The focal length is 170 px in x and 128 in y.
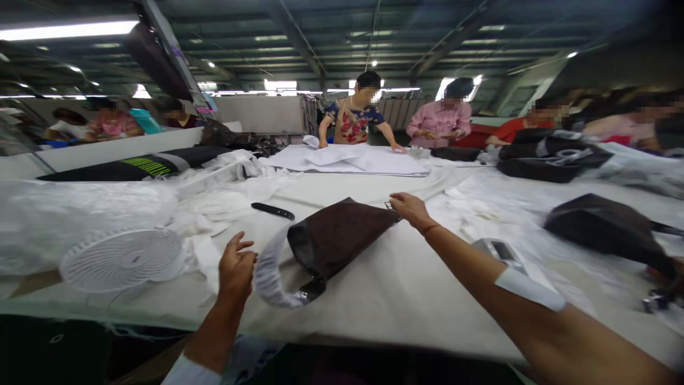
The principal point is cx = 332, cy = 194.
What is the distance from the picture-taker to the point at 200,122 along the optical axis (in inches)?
52.37

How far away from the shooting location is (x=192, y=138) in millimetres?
1154

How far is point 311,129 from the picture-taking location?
8.183ft

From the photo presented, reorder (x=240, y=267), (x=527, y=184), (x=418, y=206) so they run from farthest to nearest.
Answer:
1. (x=527, y=184)
2. (x=418, y=206)
3. (x=240, y=267)

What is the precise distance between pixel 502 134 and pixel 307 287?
8.035 feet

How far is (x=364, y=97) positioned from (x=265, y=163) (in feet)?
3.234

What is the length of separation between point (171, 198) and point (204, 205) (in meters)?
0.106

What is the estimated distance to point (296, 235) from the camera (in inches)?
17.71

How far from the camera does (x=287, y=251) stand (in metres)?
0.527

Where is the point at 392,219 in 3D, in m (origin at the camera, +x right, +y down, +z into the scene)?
(0.188, 0.102, 0.522)

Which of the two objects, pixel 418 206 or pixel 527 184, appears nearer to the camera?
pixel 418 206

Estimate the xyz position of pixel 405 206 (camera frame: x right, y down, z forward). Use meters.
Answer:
(0.168, 0.036, 0.386)

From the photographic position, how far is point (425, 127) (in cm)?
162.7

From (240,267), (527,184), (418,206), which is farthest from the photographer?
(527,184)

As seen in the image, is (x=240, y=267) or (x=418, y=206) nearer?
(x=240, y=267)

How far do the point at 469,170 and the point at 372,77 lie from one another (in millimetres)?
1063

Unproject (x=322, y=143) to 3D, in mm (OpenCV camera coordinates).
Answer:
(-87, -589, 1451)

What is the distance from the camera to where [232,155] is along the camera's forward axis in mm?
979

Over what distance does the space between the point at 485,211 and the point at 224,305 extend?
0.920m

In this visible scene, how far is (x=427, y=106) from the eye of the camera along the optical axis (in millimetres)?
1516

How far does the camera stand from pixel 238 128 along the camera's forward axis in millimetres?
1622

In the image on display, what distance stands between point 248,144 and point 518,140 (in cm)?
195.5
